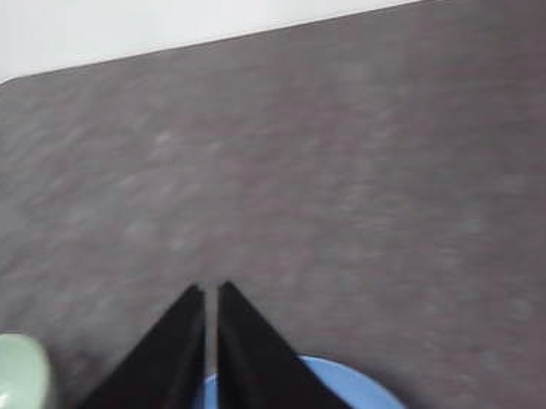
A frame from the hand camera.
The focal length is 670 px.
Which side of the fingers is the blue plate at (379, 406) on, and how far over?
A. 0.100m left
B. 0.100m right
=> B. 0.100m right
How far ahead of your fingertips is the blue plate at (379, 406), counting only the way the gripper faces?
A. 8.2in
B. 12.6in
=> A. 8.2in
